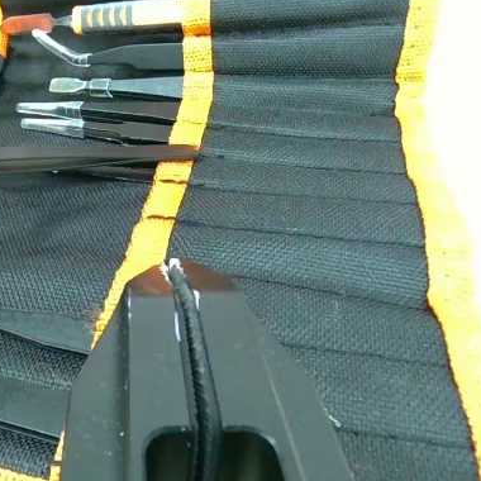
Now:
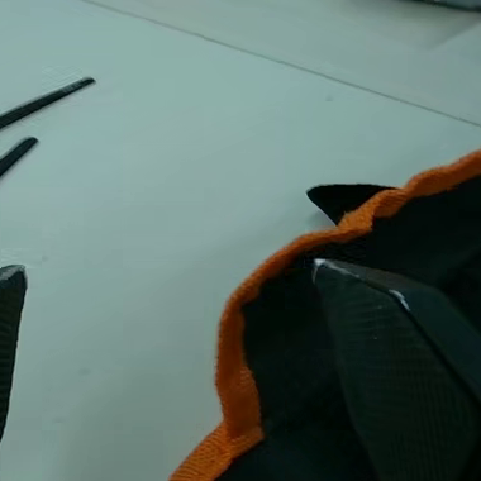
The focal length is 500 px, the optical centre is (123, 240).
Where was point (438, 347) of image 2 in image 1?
on the gripper
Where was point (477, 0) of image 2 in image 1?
out of view
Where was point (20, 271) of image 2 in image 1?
on the gripper
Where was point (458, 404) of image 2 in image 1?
on the gripper
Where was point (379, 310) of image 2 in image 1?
on the gripper
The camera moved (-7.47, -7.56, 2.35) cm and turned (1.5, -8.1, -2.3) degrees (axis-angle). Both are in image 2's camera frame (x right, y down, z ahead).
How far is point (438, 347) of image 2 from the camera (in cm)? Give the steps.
Same point in image 1: it moves with the camera, so can't triangulate
Estimated depth ≈ 6.4 cm
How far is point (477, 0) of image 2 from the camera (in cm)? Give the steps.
Same point in image 1: out of view, so can't triangulate
Estimated depth ≈ 30.3 cm
